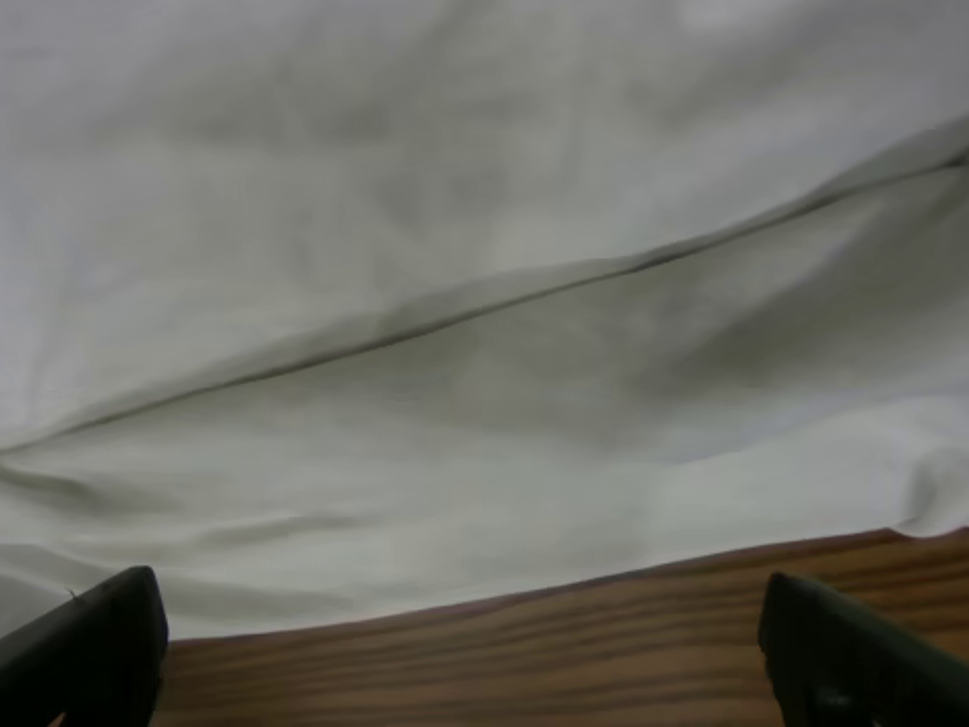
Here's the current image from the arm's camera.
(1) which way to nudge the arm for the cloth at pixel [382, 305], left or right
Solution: left
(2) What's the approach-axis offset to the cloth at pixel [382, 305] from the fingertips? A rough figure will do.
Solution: 0.09 m
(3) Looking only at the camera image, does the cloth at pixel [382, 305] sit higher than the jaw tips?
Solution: yes
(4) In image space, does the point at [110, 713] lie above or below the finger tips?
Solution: below
